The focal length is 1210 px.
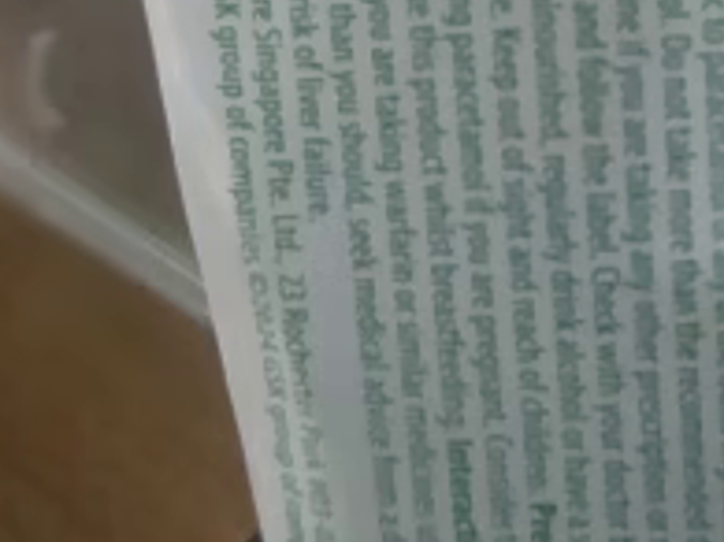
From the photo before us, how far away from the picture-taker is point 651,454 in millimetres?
71

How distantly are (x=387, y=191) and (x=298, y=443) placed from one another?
1.7cm

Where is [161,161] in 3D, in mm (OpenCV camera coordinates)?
(-58, -33, 376)

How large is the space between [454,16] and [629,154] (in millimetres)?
12

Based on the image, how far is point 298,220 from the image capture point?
7.2cm

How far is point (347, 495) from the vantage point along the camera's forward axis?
7.6 cm

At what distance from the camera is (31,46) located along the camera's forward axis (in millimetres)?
394

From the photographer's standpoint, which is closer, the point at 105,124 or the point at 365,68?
the point at 365,68

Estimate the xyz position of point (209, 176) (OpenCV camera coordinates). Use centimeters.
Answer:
(-0.8, -0.6, 7.3)

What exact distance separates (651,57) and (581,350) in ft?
0.058

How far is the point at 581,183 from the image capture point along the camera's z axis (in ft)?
0.219

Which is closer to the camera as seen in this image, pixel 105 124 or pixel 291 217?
pixel 291 217

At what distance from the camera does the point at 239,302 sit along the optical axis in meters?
0.074

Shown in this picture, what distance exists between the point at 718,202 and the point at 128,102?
0.333 metres

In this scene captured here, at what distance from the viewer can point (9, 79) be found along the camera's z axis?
0.394 meters

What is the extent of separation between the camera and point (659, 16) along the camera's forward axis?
6.3cm

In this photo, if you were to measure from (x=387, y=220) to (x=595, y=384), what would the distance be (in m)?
0.015

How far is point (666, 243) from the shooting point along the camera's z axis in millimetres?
67

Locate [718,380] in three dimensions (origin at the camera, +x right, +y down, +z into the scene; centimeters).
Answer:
(2.1, 0.6, 6.9)
